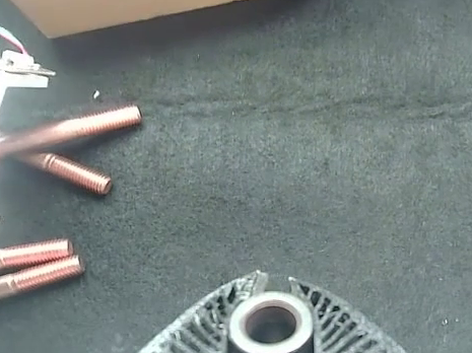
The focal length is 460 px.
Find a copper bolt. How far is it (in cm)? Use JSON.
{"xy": [70, 170], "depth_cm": 22.3}
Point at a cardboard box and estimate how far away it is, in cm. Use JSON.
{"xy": [66, 3], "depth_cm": 21.9}
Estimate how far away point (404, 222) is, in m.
0.228
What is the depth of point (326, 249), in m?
0.224
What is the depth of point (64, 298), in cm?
21.5
